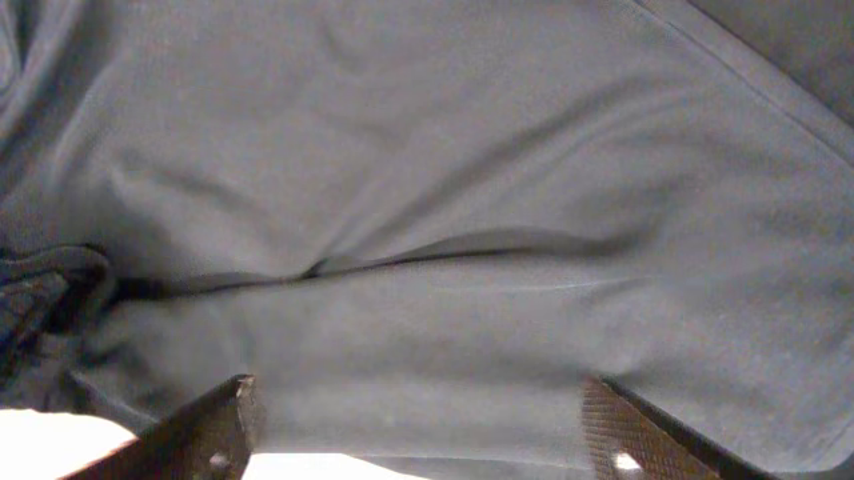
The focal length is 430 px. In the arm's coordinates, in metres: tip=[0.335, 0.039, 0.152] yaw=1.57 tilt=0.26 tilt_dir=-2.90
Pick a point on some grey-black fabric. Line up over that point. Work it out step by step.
Grey-black fabric: at (434, 207)
Going straight down, the gripper lands at: (441, 248)
Gap right in the picture ≈ -0.005 m
Gap up in the picture ≈ 0.024 m
Picture right, in the arm's axes = (cos(yaw), sin(yaw)) = (cos(1.57), sin(1.57)) = (0.001, 1.000)
Picture up, in the arm's axes = (-sin(yaw), cos(yaw)) = (-1.000, 0.001)
Move = gap right * picture right + gap up * picture up = -0.005 * (0.001, 1.000) + 0.024 * (-1.000, 0.001) = (-0.024, -0.005) m
Goal = tip + move = (0.335, 0.039) + (-0.024, -0.005) = (0.311, 0.034) m
Length of the move = sqrt((-0.024)^2 + (-0.005)^2) = 0.025 m
Lined up before moving (within 0.02 m)? 0.025 >= 0.02, so no
